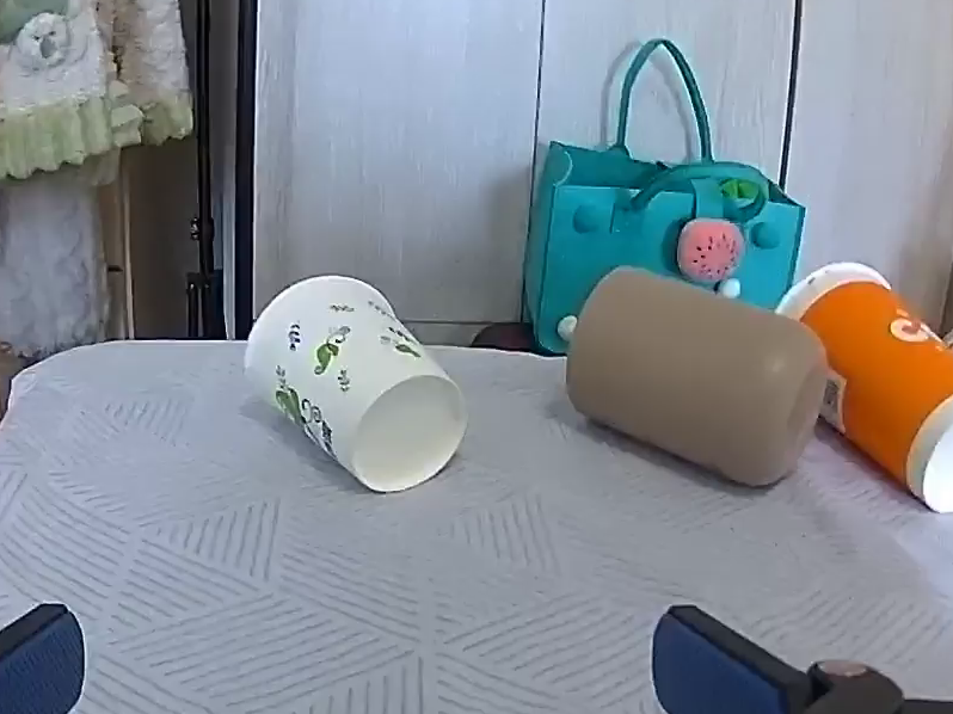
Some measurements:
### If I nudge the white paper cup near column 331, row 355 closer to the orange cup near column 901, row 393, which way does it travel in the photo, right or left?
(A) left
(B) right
B

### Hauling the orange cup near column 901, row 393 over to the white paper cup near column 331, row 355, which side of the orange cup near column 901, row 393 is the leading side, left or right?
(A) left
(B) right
A

